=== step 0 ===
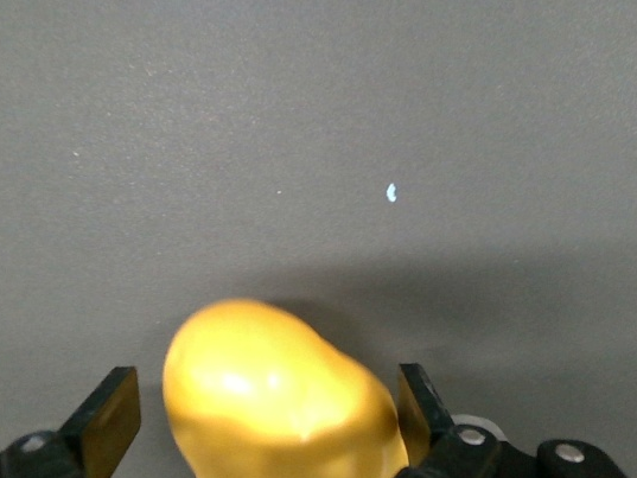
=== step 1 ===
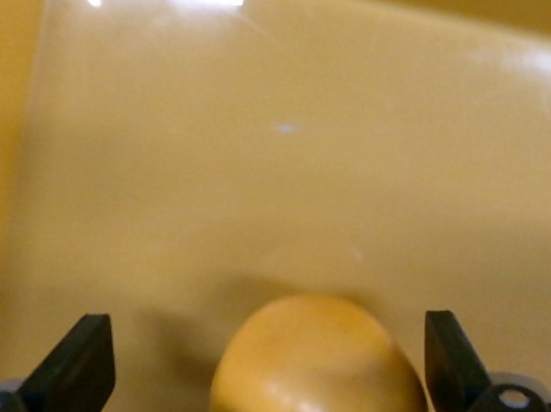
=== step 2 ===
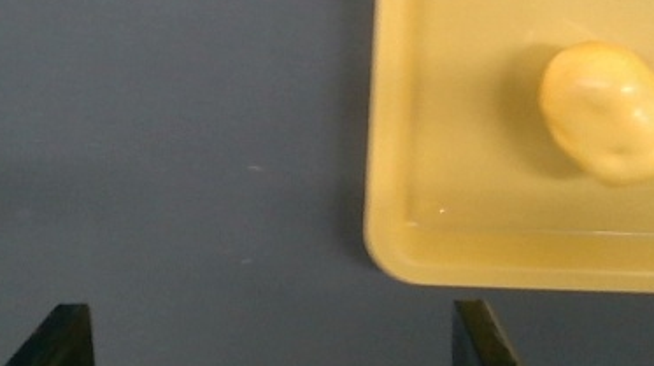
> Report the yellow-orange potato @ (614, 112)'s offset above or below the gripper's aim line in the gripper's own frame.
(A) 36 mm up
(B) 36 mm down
(A)
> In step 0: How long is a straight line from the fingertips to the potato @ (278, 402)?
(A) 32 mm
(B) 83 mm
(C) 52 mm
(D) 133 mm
(A)
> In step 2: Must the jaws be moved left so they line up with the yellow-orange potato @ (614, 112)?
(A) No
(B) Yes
(A)
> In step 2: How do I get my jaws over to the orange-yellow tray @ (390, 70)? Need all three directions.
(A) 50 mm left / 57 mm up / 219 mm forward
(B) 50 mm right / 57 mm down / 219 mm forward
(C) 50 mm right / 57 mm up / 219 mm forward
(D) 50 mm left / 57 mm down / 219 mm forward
(C)
